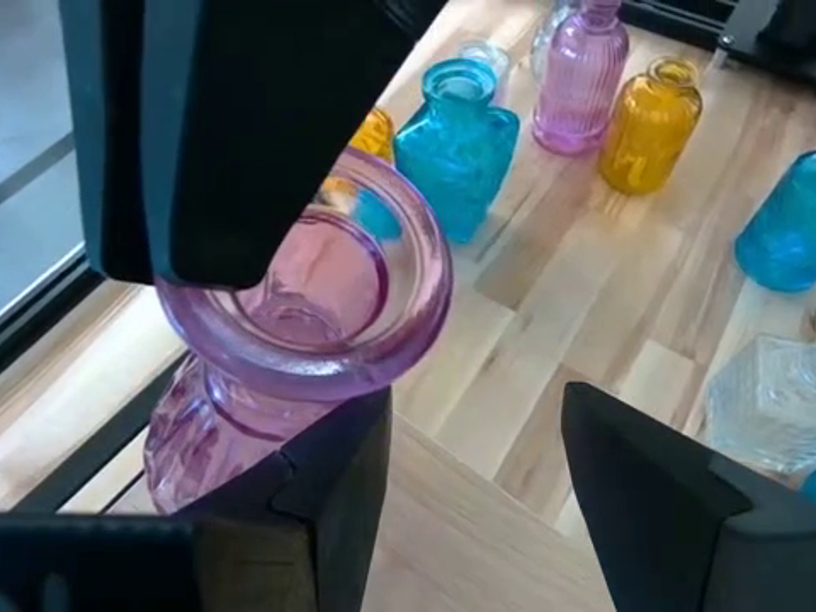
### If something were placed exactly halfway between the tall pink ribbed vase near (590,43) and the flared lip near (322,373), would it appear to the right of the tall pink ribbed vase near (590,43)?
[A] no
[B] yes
A

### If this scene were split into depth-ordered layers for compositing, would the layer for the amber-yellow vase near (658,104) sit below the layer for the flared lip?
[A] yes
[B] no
A

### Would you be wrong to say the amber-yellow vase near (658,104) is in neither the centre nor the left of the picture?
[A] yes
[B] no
B

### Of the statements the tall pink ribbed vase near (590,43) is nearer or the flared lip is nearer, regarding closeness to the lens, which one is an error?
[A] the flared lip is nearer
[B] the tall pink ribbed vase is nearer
B

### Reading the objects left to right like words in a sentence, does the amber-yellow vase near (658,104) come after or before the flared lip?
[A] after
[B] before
A

